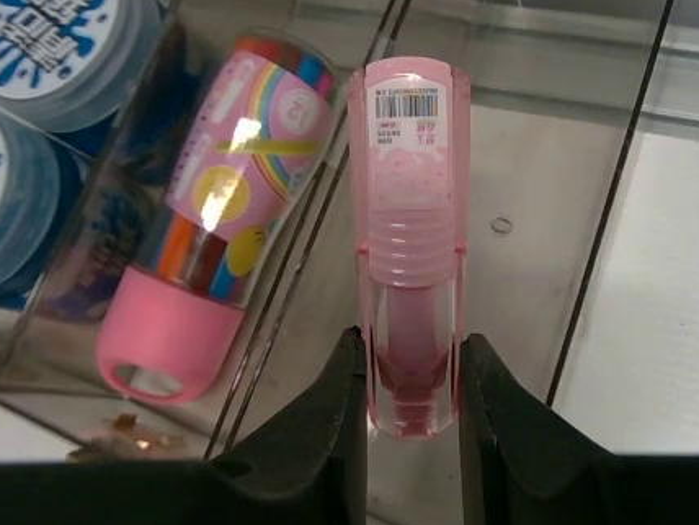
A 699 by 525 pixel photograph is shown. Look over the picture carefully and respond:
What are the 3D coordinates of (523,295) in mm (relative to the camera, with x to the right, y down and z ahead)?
(60, 11, 218)

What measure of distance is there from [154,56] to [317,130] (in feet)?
0.196

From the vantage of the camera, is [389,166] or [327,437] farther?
[389,166]

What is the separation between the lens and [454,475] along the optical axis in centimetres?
20.9

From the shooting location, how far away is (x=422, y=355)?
14.4cm

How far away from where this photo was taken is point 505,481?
0.077 m

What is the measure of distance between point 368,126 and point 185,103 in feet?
0.428

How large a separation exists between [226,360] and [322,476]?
16.3 cm

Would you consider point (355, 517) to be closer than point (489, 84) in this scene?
Yes

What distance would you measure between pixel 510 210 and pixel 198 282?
0.362 feet

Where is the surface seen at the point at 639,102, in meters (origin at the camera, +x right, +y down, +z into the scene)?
(0.106, -0.059, 0.223)

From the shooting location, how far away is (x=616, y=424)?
197mm

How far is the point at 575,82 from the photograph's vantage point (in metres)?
0.241

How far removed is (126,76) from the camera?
0.223 m

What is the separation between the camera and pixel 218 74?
0.229 metres

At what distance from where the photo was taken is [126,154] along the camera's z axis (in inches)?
9.01

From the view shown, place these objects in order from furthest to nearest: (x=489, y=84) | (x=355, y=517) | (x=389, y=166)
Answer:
(x=489, y=84), (x=389, y=166), (x=355, y=517)
